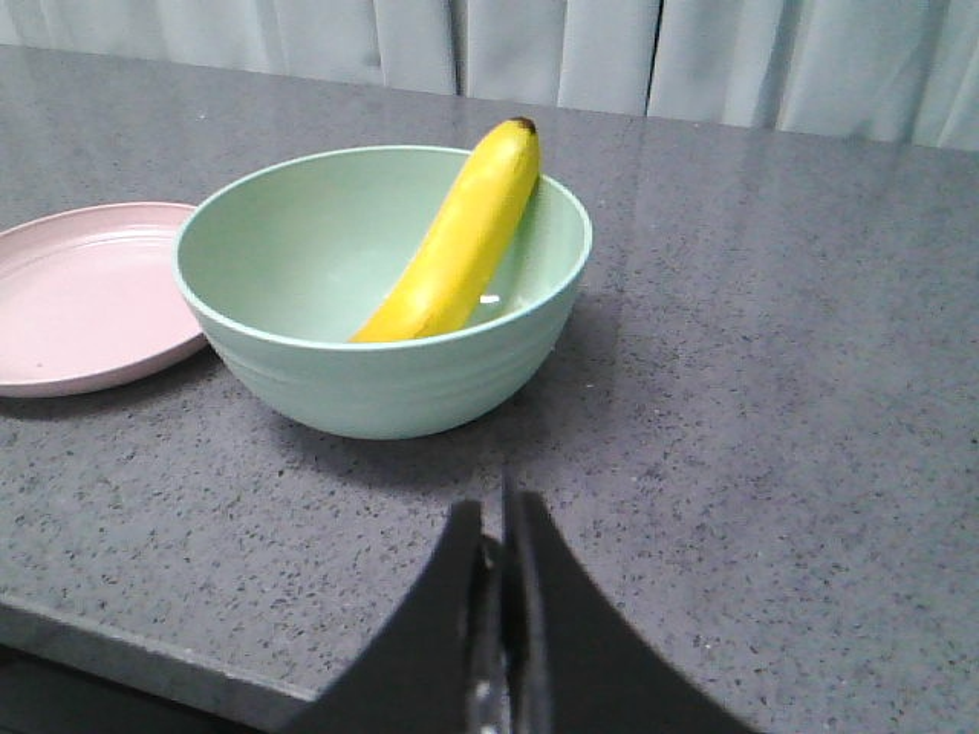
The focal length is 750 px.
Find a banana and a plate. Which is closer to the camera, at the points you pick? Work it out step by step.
Banana: pixel (455, 236), depth ≈ 38.6 cm
Plate: pixel (77, 298), depth ≈ 47.8 cm
Comparison: 38.6 < 47.8
Answer: banana
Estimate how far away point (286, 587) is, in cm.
31.2
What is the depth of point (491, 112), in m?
0.751
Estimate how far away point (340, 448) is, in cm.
37.6
